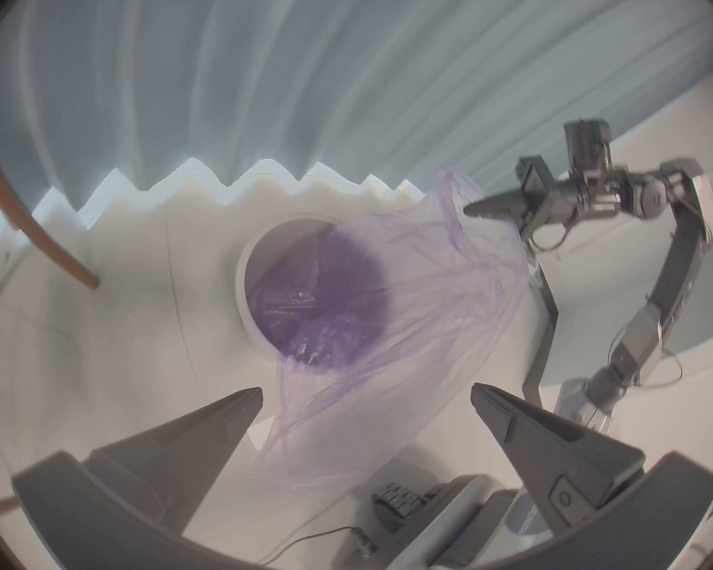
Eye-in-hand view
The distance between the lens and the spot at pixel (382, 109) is 47.0 cm.
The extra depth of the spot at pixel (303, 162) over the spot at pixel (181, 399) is 21.4 cm.
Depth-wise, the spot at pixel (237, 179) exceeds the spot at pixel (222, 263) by 8.9 cm.
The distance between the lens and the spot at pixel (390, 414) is 52.1 cm.
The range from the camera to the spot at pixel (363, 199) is 80.1 cm.
